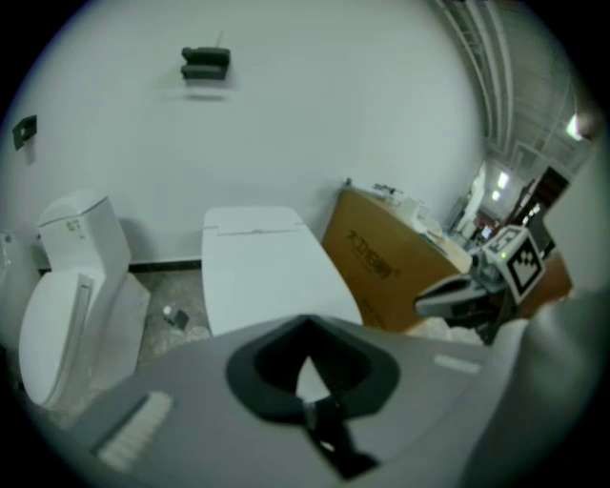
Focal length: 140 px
what depth is the white wall at pixel (287, 115) at
(1) 49.7 centimetres (2) 106.5 centimetres
=> (1) 49.7 centimetres
what depth is the closed lid at pixel (262, 272) at
(1) 4.8 centimetres (2) 37.3 centimetres (3) 18.8 centimetres (4) 9.5 centimetres
=> (2) 37.3 centimetres
what depth is the surface at (213, 172) at
(1) 53.3 centimetres (2) 81.3 centimetres (3) 35.0 centimetres (4) 23.0 centimetres
=> (1) 53.3 centimetres
what depth is the surface at (433, 238) at
(1) 28.6 centimetres (2) 135.4 centimetres (3) 13.1 centimetres (4) 62.2 centimetres
=> (4) 62.2 centimetres
what depth is the surface at (357, 234) at
(1) 37.6 centimetres (2) 76.7 centimetres
=> (2) 76.7 centimetres
what depth is the surface at (281, 269) at
(1) 22.6 centimetres (2) 39.9 centimetres (3) 12.8 centimetres
=> (2) 39.9 centimetres
What's the camera depth reading for the surface at (370, 269)?
(1) 106.8 centimetres (2) 70.3 centimetres (3) 246.4 centimetres (4) 162.2 centimetres
=> (2) 70.3 centimetres
What's the range from the camera to the surface at (320, 160)?
(1) 289.8 centimetres (2) 589.4 centimetres (3) 70.0 centimetres (4) 142.4 centimetres
=> (3) 70.0 centimetres
